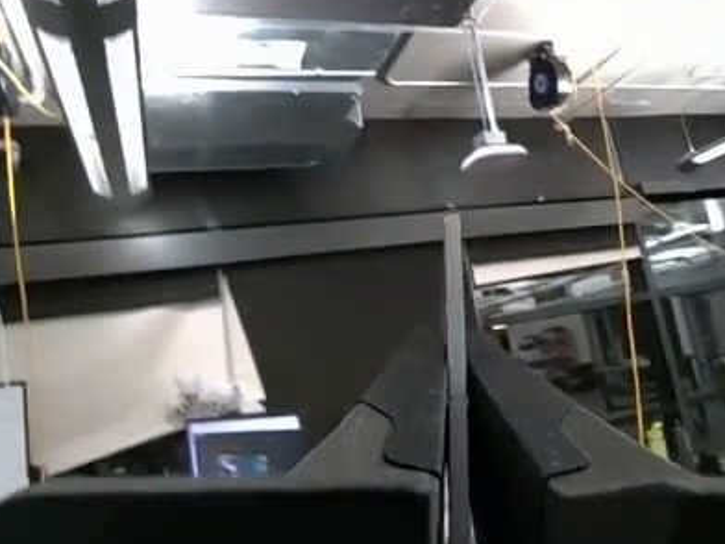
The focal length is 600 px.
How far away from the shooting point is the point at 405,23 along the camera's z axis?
2.16 metres

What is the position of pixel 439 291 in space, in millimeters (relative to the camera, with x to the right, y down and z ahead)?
(476, 116, 3634)

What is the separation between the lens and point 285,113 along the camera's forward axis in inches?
107.64

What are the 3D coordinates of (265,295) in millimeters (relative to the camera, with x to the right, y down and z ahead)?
(-536, 126, 3383)

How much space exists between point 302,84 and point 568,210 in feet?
7.21

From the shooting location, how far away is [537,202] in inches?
152.92

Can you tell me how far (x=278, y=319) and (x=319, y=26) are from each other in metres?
1.72

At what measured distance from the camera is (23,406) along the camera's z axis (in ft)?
9.13

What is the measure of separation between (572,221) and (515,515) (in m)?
4.11

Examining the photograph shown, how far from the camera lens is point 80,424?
3012 mm

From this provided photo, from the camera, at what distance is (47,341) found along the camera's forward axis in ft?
10.03

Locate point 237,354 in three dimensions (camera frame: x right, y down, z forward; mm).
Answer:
(-665, 440, 3272)

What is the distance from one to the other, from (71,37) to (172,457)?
2.32 meters

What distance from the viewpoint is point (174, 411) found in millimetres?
3141

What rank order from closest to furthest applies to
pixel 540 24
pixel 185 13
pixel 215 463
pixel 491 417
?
pixel 491 417
pixel 215 463
pixel 185 13
pixel 540 24

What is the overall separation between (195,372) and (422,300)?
1.35 m

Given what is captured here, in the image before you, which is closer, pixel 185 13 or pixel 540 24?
pixel 185 13

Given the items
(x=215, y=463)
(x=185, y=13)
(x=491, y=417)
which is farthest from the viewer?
(x=185, y=13)

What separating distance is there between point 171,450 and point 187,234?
1.13 metres

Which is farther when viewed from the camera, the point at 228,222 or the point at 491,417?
the point at 228,222

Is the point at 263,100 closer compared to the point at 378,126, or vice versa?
the point at 263,100

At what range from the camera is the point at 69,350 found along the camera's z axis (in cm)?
307.3

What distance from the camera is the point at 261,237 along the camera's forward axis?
11.180 ft
